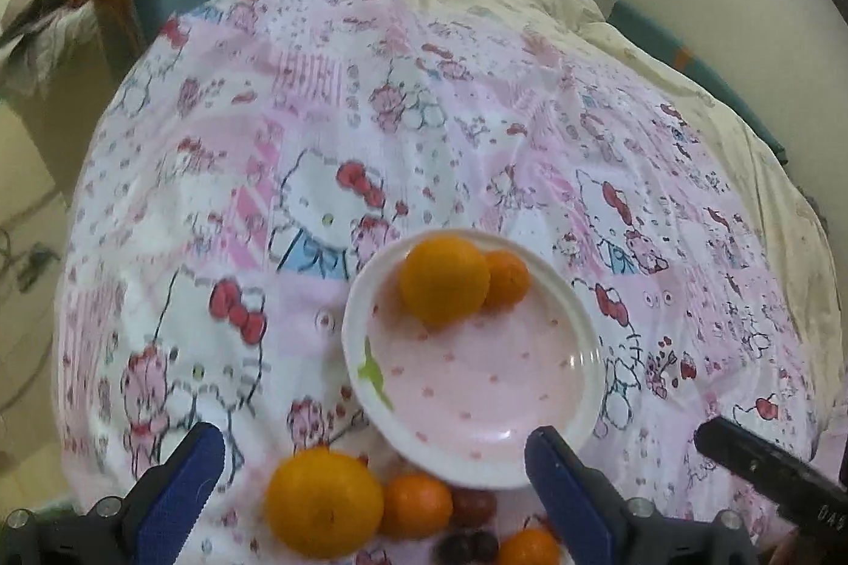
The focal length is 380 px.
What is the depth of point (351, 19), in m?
0.424
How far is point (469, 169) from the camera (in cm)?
33.8
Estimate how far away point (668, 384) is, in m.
0.283
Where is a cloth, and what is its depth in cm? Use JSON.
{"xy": [310, 115], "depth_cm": 33.0}
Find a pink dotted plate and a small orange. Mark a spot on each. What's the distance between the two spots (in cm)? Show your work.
Pink dotted plate: at (484, 386), depth ≈ 25.7 cm
Small orange: at (509, 276), depth ≈ 26.5 cm
Difference across the image ≈ 8.3 cm
Depth difference = 26.5 - 25.7 = 0.8 cm
Total distance = √(difference across the image² + depth difference²) = √(8.3² + 0.8²) = 8.3 cm
